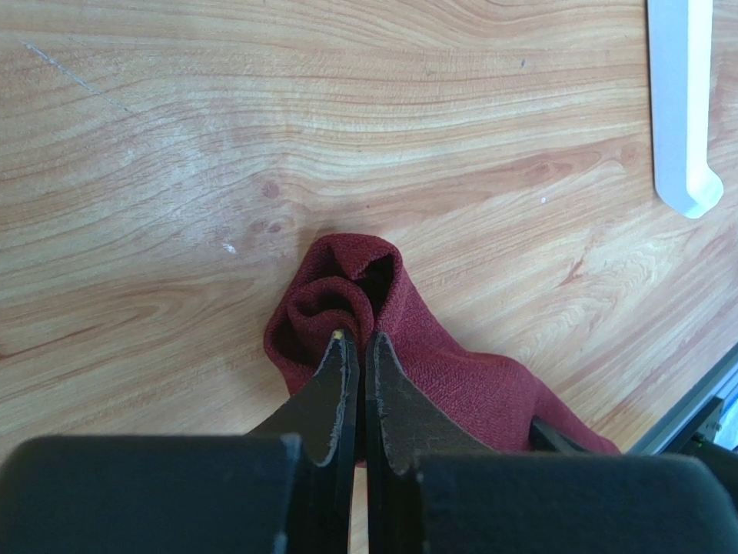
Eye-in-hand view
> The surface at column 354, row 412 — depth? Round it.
9 cm
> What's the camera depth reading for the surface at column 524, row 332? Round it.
26 cm
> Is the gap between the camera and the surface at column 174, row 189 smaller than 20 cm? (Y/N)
Y
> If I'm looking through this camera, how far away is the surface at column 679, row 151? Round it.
29 cm
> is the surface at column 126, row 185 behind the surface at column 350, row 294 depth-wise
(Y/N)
N
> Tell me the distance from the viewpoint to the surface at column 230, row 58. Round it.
13 cm
